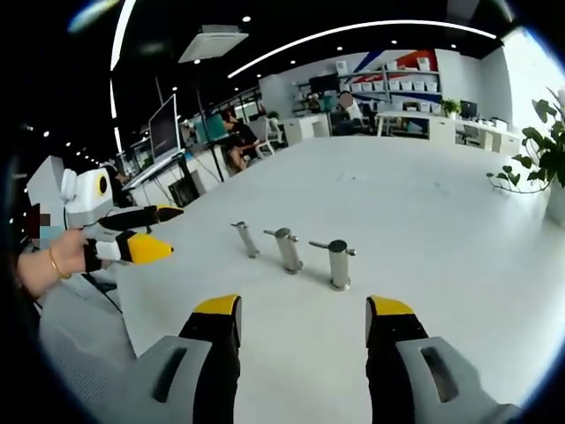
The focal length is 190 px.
When you look at this picture and think about how far things are from the camera, which would you say is nearer, the surface at (183, 238) or the surface at (177, 127)?
surface at (183, 238)

Please report the distance between the lens and the surface at (415, 202). Measure in cm. Round it.
32

Any idea how far the surface at (177, 127) is from the surface at (415, 202)? Measure in cm. Round it.
79

I want the one farther from the camera, the surface at (259, 58) or the surface at (267, 181).
surface at (259, 58)

How far is the surface at (177, 185) from me, looking through this camera? Measure in cm. Round it.
193

Estimate depth: the surface at (229, 221). Measure in cm. Round it.
41

